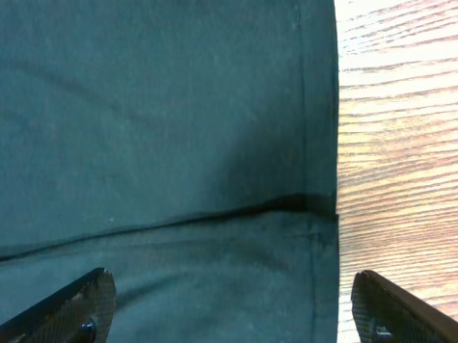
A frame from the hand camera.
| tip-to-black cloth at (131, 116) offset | Left by 7.1 centimeters, then up by 1.6 centimeters, then forward by 14.2 centimeters |
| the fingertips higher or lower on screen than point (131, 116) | Lower |
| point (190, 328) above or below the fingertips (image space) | Below |
